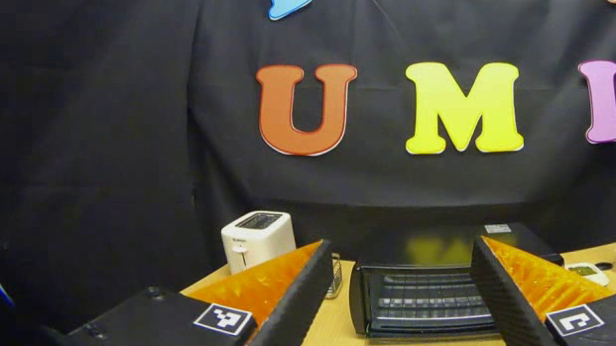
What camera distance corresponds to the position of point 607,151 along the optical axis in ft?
1.94

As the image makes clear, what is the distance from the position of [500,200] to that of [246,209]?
0.73m

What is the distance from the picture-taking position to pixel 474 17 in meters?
0.67

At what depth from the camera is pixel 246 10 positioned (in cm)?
89.1

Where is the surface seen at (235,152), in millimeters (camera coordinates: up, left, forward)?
(62, 222, 951)

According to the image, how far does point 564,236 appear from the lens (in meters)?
0.67

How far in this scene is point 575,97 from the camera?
59.8cm

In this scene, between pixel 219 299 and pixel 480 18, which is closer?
pixel 219 299

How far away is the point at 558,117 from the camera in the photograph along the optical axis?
628 mm

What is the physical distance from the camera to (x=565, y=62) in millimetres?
599

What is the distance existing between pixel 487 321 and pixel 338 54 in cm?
80.5

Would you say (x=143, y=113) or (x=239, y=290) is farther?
(x=143, y=113)

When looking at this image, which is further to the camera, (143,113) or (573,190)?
(143,113)

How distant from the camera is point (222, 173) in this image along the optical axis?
0.99 meters

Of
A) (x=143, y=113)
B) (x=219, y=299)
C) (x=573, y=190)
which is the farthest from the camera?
(x=143, y=113)

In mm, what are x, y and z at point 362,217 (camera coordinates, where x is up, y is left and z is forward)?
(-139, -141, 849)

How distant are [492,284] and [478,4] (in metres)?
0.88

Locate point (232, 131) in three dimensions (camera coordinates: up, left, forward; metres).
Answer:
(0.131, 0.233, 0.944)

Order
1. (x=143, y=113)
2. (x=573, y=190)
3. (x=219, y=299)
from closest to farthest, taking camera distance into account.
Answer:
1. (x=219, y=299)
2. (x=573, y=190)
3. (x=143, y=113)

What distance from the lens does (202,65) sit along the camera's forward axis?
95.8cm

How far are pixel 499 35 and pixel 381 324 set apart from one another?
83.9 centimetres

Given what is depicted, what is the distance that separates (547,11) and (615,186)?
0.65 m

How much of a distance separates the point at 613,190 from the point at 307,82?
0.98 metres
